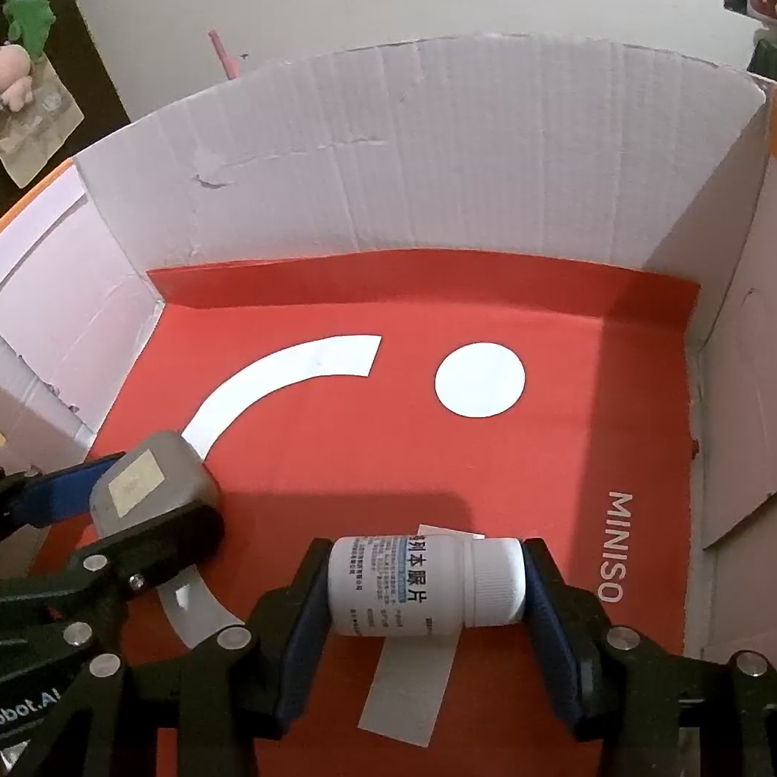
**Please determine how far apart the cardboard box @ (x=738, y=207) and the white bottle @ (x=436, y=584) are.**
I'd say 13.9 centimetres.

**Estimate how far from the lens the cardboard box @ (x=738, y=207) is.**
It's 10.0 centimetres away.

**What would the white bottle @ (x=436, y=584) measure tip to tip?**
I'd put the white bottle @ (x=436, y=584) at 4.4 centimetres.

